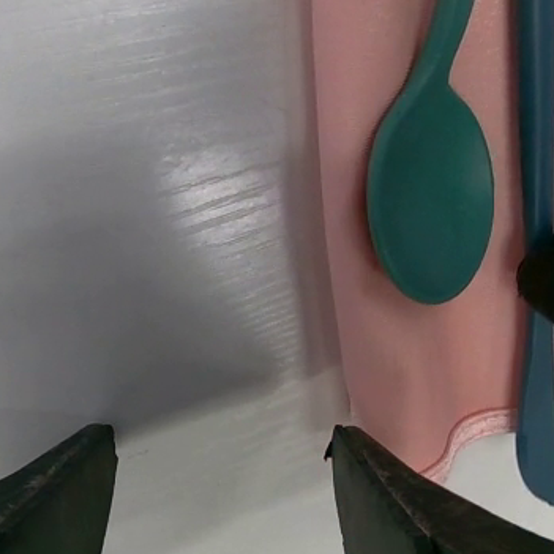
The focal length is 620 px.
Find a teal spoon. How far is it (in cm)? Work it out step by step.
Position in the image: (428, 166)
Edge pixels: (430, 27), (430, 303)
Size in the image = 303 - 27 = 276 px
Physical size ~ 6.5 cm
Distance from the camera = focal length * physical size / size in the image = 620 * 6.5 / 276 = 14.6 cm
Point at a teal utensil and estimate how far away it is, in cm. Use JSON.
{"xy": [537, 455], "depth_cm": 21.8}
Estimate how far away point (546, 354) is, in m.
0.19
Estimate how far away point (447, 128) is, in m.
0.14
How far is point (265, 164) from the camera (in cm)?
13.3
